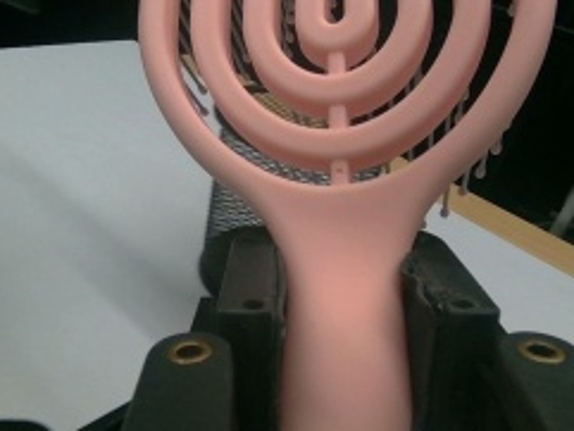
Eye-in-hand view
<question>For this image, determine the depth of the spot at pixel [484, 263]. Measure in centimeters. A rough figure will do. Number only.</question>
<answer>37</answer>
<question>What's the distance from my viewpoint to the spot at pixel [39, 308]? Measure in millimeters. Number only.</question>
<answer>244</answer>
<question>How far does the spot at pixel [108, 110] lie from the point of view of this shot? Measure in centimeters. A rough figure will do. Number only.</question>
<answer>44</answer>
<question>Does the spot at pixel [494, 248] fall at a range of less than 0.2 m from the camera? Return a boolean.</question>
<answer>False</answer>
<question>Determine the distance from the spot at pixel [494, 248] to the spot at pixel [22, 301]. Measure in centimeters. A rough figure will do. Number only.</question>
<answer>32</answer>
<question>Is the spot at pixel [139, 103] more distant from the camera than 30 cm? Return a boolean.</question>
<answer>True</answer>
